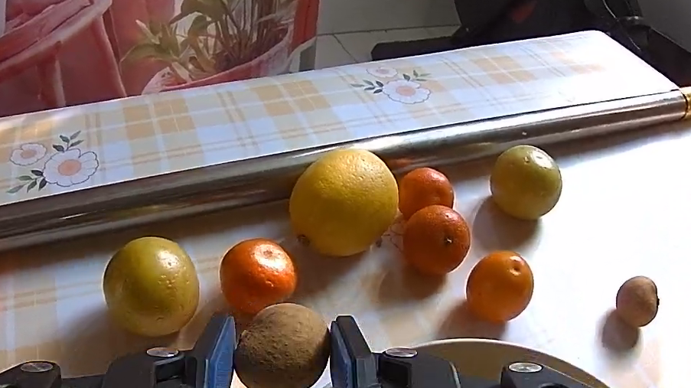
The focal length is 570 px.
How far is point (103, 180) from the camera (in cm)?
36.6
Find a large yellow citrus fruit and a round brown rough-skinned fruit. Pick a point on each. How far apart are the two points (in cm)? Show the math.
Large yellow citrus fruit: at (343, 200), depth ≈ 29.3 cm
Round brown rough-skinned fruit: at (282, 361), depth ≈ 13.9 cm
Gap across the image ≈ 5.0 cm
Depth gap = 29.3 - 13.9 = 15.4 cm
Distance = √(gap across the image² + depth gap²) = √(5.0² + 15.4²) = 16.2 cm
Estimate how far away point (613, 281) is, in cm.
31.1
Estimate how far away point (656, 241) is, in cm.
33.7
